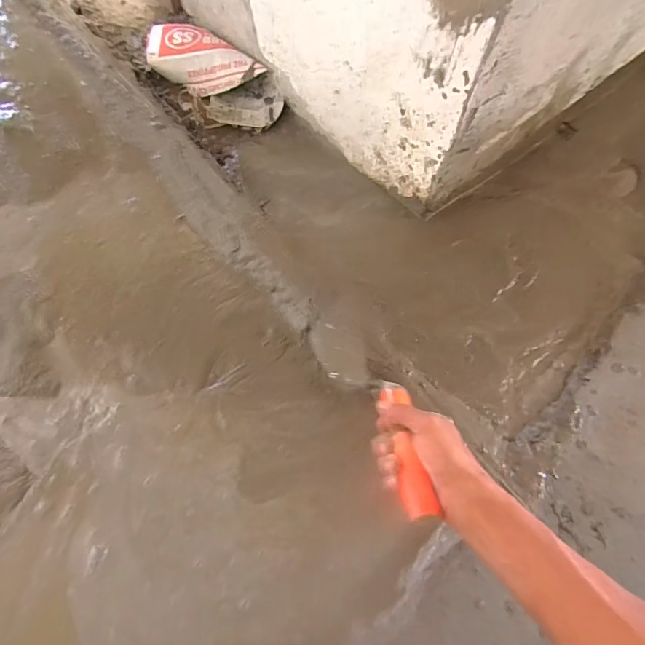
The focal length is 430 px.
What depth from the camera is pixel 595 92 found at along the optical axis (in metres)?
0.852

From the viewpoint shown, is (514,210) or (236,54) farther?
(236,54)

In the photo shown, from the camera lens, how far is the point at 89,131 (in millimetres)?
751

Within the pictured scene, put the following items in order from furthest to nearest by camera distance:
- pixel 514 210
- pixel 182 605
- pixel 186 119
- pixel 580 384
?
pixel 186 119 → pixel 514 210 → pixel 580 384 → pixel 182 605

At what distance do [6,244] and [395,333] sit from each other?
23.87 inches

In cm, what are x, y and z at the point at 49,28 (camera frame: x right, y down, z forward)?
(-54.8, -58.8, 85.2)

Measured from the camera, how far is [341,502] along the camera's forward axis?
0.538 m

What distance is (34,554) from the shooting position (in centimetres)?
50.2

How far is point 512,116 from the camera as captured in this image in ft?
2.026

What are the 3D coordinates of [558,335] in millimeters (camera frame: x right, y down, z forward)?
(344, 19, 620)

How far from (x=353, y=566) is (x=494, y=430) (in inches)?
9.70

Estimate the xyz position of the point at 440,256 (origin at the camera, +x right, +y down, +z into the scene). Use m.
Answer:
(0.183, -0.103, 0.663)

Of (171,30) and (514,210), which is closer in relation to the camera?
(514,210)

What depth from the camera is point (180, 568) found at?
50.2 centimetres

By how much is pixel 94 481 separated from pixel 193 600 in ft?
0.622

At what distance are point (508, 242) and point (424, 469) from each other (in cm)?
45.4

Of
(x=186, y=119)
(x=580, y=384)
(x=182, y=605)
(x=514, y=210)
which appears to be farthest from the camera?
(x=186, y=119)

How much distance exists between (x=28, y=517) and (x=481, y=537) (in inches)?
20.42

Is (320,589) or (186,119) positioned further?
(186,119)

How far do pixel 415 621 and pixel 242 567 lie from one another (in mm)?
205

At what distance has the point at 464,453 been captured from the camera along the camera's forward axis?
0.365m

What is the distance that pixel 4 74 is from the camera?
2.648 feet

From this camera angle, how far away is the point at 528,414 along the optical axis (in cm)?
56.5
